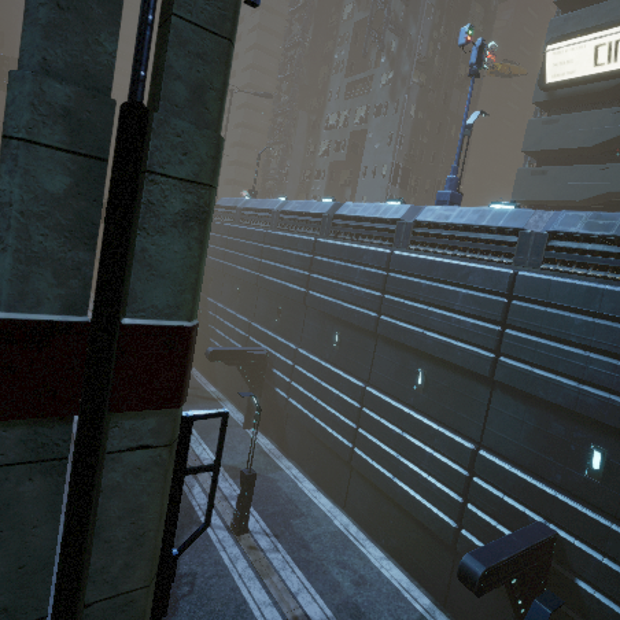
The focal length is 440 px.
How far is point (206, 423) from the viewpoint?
89.5 feet

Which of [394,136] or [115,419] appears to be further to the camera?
[394,136]

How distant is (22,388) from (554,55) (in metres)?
29.6

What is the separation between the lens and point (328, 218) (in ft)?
76.1

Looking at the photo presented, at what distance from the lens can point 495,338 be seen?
13823mm

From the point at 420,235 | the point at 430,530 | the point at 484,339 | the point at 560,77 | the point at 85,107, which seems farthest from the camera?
the point at 560,77

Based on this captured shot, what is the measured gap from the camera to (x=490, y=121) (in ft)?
224

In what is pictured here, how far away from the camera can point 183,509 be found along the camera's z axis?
18942 millimetres

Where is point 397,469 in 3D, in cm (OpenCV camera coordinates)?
(350, 627, 1723)

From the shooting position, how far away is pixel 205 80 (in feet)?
17.5

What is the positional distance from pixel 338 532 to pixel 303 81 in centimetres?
4900

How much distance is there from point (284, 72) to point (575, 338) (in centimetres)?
5277

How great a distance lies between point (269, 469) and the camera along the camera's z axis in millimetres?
22942

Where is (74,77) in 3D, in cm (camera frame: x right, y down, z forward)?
(-238, -239, 470)

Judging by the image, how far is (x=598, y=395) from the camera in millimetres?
11076

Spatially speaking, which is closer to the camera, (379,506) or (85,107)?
(85,107)

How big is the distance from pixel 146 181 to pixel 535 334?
11906 mm

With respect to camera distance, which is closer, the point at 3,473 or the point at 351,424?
the point at 3,473

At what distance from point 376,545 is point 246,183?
64.4 meters

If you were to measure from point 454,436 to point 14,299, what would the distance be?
13.8m

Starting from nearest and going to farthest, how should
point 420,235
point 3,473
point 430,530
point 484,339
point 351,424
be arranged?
1. point 3,473
2. point 484,339
3. point 430,530
4. point 420,235
5. point 351,424

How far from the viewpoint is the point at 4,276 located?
15.7ft

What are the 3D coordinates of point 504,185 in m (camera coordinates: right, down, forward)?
(34.24, -21.83, 72.99)
